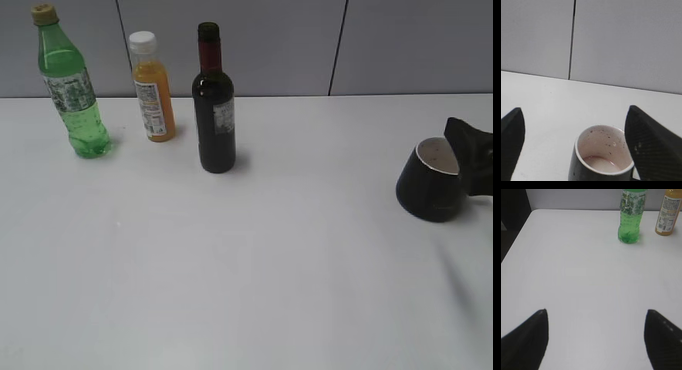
<question>I need the distance between the fingertips and the mug at (602,158). A rough figure will do. Say it as you would aloud.</question>
<answer>eight inches</answer>
